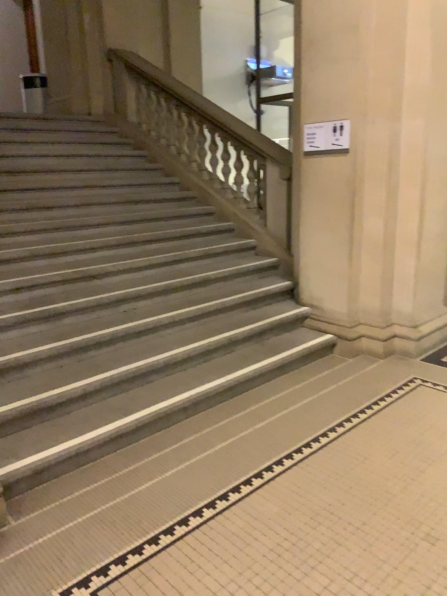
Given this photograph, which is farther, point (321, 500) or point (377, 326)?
point (377, 326)

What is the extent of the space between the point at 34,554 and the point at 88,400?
100cm

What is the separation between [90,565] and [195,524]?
1.50ft

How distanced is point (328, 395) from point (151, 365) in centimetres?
120

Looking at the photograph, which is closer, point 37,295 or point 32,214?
point 37,295

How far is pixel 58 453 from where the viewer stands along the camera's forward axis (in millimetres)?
2498

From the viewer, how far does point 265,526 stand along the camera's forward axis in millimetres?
2125

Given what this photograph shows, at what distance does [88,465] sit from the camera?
102 inches

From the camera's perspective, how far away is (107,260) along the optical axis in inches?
162

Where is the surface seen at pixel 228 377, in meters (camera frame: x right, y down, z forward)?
(0.04, 0.58, 3.33)

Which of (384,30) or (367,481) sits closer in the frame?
(367,481)

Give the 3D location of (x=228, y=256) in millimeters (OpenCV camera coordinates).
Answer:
(53, -336, 4699)

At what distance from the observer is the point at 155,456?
2674mm

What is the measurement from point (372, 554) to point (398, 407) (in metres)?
1.33

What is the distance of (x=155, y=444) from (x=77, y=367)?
714 mm

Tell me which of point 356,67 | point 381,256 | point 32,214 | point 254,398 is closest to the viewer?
point 254,398

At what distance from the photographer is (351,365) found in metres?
3.79

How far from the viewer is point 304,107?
12.9ft

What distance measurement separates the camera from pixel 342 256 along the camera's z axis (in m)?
3.95

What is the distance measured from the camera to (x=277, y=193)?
490cm

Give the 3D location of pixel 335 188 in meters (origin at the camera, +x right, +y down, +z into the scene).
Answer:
(0.88, -0.80, 3.87)

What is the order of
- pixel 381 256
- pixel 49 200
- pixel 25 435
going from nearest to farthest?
pixel 25 435 < pixel 381 256 < pixel 49 200

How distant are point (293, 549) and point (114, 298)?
2.31 m
